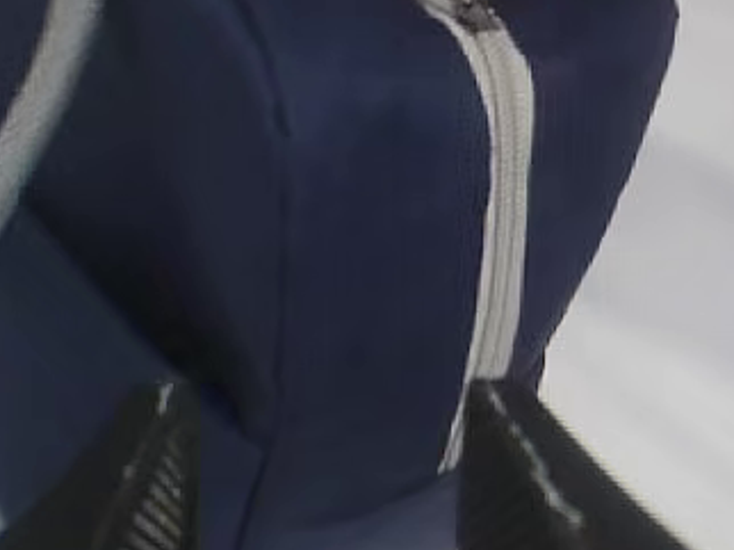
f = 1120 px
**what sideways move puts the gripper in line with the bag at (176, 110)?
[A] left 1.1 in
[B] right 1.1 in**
A

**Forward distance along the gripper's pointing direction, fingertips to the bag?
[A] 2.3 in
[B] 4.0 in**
B

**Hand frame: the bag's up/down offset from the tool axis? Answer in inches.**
up 0.4 in

